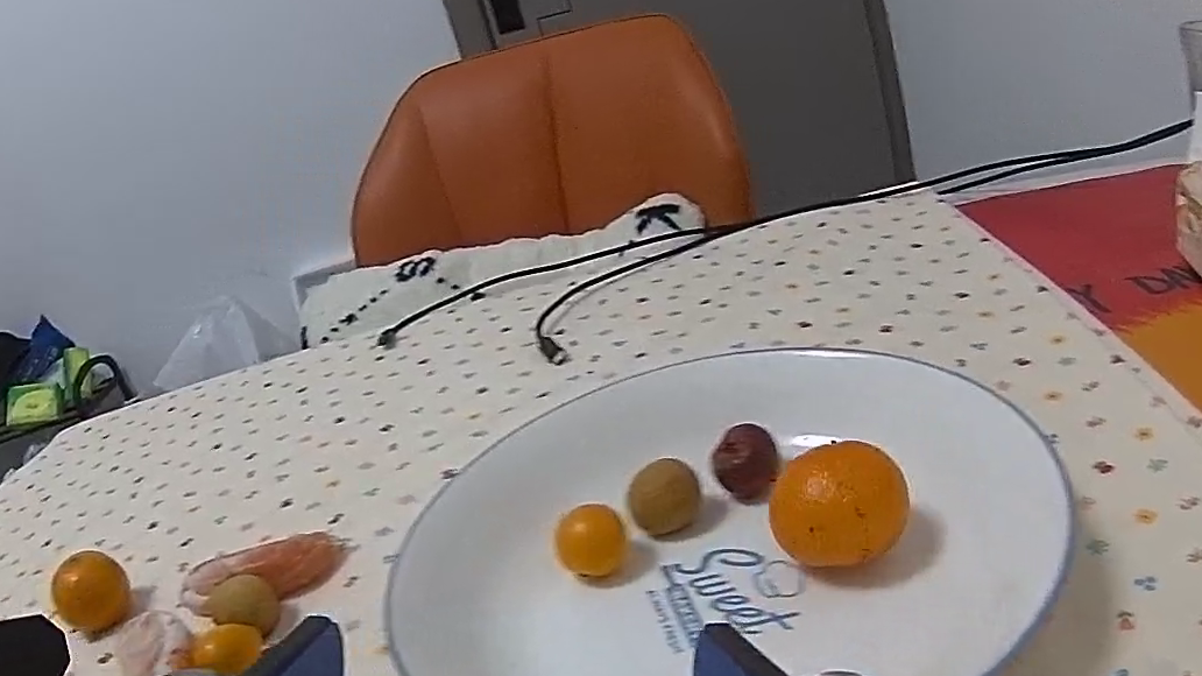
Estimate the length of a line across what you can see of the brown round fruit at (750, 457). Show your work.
True span ≈ 2.5 cm
Opposite edges: (722, 486), (771, 436)
Apparent span = √((771 - 722)² + (486 - 436)²) = 70 px
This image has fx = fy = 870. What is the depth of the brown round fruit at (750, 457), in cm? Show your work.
Depth = focal length × true span / apparent span = 870 × 2.5 / 70 = 31.1 cm
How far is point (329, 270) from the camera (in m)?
1.845
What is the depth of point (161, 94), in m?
1.677
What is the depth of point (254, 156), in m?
1.743
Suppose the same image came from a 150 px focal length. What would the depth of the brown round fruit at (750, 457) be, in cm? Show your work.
Depth = focal length × true span / apparent span = 150 × 2.5 / 70 = 5.4 cm
